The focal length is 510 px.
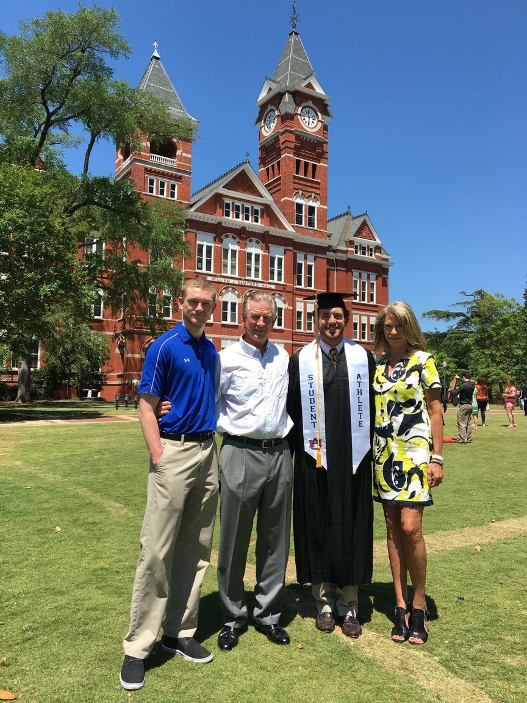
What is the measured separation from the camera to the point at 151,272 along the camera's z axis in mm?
26531

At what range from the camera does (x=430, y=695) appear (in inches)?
104

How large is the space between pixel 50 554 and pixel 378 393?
3.34 meters

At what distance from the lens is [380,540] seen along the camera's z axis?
5.38 metres

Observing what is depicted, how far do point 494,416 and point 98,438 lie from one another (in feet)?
67.1

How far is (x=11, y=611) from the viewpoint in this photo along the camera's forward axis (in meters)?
3.50

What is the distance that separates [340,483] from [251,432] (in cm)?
75

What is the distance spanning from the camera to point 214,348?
350 centimetres

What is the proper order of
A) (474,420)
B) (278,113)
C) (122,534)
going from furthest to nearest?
(278,113), (474,420), (122,534)

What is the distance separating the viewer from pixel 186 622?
3098mm

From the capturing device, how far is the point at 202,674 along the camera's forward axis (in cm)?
283

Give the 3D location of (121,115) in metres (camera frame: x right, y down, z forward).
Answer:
(-6.41, -10.60, 22.92)

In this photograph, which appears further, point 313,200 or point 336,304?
point 313,200

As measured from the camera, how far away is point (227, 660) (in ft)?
9.75

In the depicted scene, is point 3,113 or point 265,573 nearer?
point 265,573

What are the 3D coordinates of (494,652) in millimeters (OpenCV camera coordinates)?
(1387, 1809, 3062)

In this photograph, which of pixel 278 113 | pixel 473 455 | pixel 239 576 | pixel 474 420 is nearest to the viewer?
pixel 239 576

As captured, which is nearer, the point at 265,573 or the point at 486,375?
the point at 265,573

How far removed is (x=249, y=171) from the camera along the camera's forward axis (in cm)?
4094

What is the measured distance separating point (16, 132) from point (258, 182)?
21881mm

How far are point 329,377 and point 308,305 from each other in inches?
1621

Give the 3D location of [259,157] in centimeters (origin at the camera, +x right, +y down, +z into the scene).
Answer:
(-37, -1802, 4744)

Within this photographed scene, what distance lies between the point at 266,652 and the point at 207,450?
126 cm
